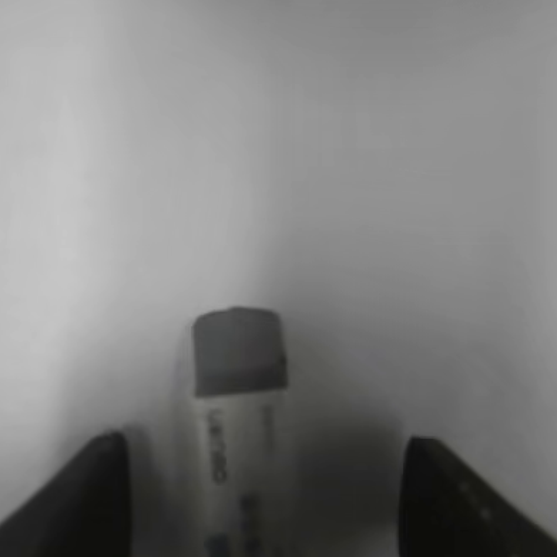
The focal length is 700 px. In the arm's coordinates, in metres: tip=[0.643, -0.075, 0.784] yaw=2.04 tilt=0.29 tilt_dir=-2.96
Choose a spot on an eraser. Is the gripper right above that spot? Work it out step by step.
Eraser: pixel (248, 512)
Spot straight below the gripper: (265, 509)
Gap right in the picture: about -0.003 m
Gap up in the picture: about 0.001 m
Picture right, in the arm's axes = (cos(yaw), sin(yaw)) = (cos(2.04), sin(2.04)) = (-0.452, 0.892)
Picture up, in the arm's axes = (-sin(yaw), cos(yaw)) = (-0.892, -0.452)
Move = gap right * picture right + gap up * picture up = -0.003 * (-0.452, 0.892) + 0.001 * (-0.892, -0.452) = (0.000, -0.003) m
Target = tip + move = (0.643, -0.075) + (0.000, -0.003) = (0.643, -0.078) m
Length of the move = sqrt(0.000^2 + (-0.003)^2) = 0.003 m
Lined up (within 0.02 m)? 0.003 < 0.02, so yes
